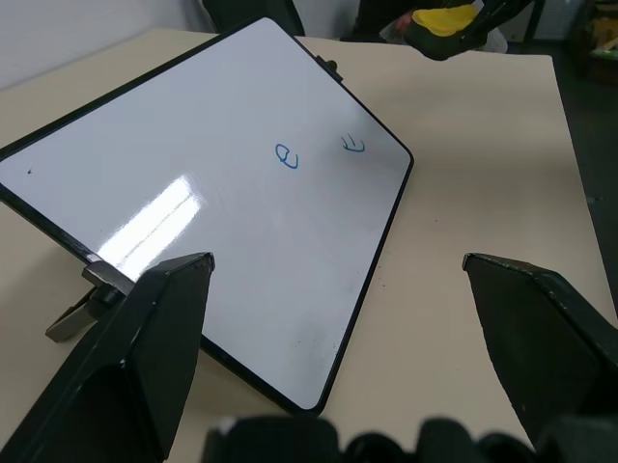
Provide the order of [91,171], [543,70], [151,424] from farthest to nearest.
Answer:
[543,70] > [91,171] > [151,424]

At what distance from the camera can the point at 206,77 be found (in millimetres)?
283

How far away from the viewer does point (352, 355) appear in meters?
0.23

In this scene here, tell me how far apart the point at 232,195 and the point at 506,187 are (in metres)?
0.26

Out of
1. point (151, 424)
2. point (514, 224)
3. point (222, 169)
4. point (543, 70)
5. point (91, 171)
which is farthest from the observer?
point (543, 70)

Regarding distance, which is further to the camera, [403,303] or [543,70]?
[543,70]

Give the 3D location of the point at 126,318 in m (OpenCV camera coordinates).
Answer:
(-0.031, 0.014, 0.064)

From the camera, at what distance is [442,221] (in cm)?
32.1

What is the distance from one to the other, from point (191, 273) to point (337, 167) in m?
0.25

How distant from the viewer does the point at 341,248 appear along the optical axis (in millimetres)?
279

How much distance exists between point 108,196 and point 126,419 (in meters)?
0.17

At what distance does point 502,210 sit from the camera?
0.33 m

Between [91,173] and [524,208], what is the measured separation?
0.33 m

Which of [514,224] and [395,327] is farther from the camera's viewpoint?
[514,224]

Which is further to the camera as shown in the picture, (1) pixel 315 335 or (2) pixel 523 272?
(1) pixel 315 335

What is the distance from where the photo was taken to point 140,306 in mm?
66

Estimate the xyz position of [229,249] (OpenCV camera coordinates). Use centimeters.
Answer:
(-4.8, 0.9, 22.7)

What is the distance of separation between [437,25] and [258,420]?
0.31m

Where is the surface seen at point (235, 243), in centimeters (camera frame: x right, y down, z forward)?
(-4.5, 0.6, 23.2)

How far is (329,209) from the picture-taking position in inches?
11.56

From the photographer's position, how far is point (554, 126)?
429 mm

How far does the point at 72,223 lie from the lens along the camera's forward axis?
18.5 centimetres

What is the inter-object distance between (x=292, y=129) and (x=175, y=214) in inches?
5.35
